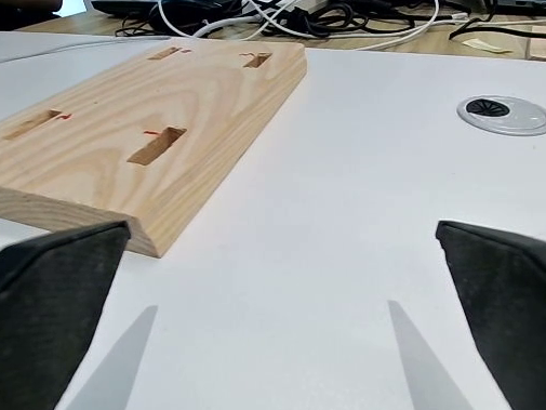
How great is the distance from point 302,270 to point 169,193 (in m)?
0.07

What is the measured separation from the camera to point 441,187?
17.0 cm

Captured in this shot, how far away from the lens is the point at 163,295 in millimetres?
133

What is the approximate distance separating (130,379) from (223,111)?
0.489 ft

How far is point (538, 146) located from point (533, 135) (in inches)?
0.52

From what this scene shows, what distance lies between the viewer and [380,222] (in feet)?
0.51

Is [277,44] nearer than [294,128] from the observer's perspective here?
No

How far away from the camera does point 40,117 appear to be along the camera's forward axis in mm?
199

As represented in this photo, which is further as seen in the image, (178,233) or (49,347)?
(178,233)

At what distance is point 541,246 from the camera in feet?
0.21

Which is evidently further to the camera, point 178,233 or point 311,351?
point 178,233

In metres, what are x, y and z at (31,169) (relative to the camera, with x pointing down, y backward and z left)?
(-0.018, -0.169, 0.122)

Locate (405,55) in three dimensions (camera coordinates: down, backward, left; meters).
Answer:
(-0.147, -0.322, -0.131)

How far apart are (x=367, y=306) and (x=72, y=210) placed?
0.13 metres

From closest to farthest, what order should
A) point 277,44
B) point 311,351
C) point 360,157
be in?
point 311,351, point 360,157, point 277,44

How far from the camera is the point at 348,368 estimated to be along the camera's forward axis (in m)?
0.11

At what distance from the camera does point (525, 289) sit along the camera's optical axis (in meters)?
0.06

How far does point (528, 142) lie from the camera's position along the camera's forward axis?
196mm

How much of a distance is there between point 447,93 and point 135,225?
0.24 metres

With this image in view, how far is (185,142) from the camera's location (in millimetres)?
179

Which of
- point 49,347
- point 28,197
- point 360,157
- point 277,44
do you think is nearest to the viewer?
point 49,347

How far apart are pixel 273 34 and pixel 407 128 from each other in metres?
0.31

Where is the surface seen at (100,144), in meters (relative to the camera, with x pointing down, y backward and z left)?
(-0.031, -0.171, 0.088)
